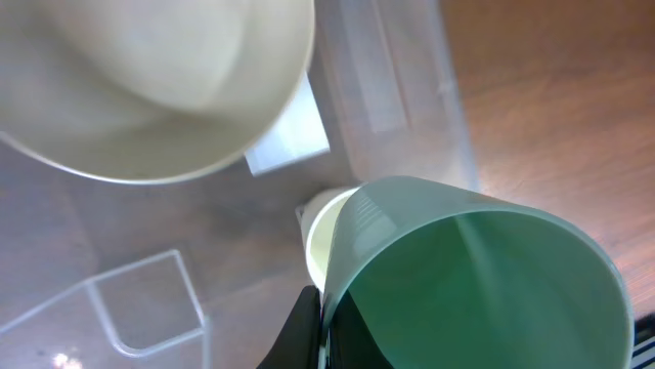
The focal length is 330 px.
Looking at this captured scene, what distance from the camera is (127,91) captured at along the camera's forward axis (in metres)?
0.231

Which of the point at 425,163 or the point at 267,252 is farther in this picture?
the point at 425,163

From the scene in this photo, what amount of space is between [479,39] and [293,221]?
253mm

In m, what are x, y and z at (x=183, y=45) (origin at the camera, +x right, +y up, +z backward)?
(-0.104, 0.099, -0.235)

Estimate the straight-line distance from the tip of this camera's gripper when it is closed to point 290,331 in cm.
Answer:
3.0

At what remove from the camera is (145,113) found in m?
0.234

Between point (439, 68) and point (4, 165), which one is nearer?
point (4, 165)

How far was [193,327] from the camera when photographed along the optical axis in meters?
0.283

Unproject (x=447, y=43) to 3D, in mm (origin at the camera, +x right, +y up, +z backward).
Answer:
(114, 136, -317)

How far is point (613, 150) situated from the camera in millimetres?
380

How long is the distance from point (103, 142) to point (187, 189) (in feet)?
0.240

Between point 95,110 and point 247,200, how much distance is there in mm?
124

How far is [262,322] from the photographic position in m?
0.297

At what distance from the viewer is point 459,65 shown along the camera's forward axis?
0.322 meters

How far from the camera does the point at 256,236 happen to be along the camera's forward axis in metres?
0.288

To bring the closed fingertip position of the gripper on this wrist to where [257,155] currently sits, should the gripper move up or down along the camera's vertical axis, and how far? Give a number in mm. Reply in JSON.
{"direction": "up", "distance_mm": 59}

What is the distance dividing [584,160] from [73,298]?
1.690ft

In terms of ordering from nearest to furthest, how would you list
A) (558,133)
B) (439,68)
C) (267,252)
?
(267,252), (439,68), (558,133)

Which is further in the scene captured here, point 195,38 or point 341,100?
point 341,100

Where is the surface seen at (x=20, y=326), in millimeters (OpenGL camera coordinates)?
(-235, -108, -251)

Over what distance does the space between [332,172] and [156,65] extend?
16.0 cm

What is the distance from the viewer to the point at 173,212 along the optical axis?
270mm

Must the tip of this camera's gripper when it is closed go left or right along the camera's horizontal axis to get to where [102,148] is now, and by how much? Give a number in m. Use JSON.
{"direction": "left", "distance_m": 0.142}

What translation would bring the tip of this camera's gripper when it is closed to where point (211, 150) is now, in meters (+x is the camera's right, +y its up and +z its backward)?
(-0.075, 0.056, -0.119)

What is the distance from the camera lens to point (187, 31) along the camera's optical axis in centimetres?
23.5

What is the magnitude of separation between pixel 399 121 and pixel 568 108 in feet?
0.662

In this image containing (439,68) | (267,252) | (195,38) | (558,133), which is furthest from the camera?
(558,133)
